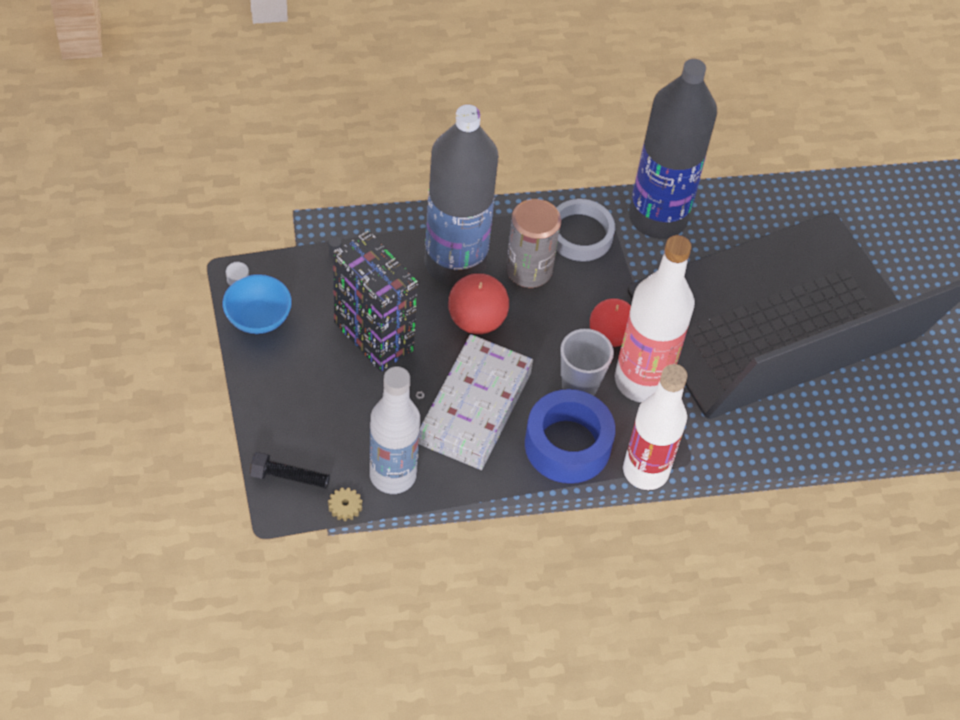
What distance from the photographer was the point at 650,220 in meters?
2.404

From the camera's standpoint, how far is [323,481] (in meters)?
2.158

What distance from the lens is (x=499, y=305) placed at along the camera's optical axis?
227.5 centimetres

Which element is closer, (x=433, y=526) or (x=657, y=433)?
(x=657, y=433)

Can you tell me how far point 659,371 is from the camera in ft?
7.269

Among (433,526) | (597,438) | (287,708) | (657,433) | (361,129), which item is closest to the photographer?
(657,433)

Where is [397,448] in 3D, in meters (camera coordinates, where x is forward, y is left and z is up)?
(2.083, 0.101, -0.109)

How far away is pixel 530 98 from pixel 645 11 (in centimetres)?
36.7

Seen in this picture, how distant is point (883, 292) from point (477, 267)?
1.887 feet

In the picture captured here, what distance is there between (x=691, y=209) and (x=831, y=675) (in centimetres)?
91.1

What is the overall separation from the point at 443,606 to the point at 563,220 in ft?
2.562

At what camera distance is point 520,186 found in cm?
338.6

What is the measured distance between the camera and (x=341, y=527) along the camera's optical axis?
2.158 metres

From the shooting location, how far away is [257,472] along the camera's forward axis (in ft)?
7.081

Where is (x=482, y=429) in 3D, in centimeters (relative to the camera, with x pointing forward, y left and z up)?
(219.7, -0.3, -9.0)

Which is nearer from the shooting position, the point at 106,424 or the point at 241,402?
the point at 241,402

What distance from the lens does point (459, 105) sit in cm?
349.2
